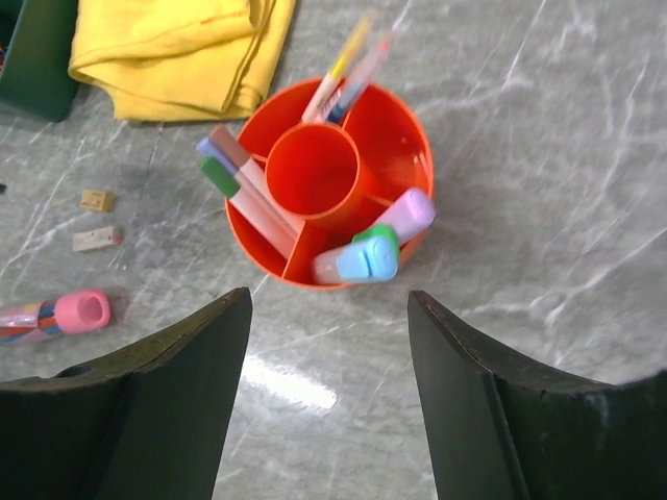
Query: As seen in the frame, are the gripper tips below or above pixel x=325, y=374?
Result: above
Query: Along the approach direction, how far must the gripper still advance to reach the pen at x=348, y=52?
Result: 18.0 cm
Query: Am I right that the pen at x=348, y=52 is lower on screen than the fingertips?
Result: no
